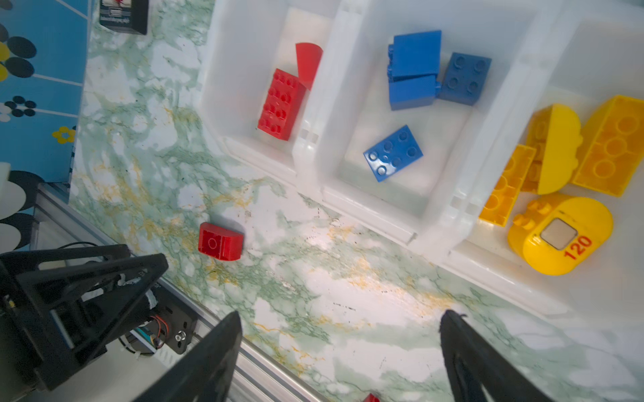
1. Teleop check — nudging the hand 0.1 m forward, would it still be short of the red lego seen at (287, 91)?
Yes
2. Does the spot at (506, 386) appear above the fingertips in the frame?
No
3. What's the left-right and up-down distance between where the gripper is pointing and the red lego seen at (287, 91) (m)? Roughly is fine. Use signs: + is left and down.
[+0.05, -0.07]
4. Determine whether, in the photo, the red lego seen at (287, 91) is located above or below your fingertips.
Above
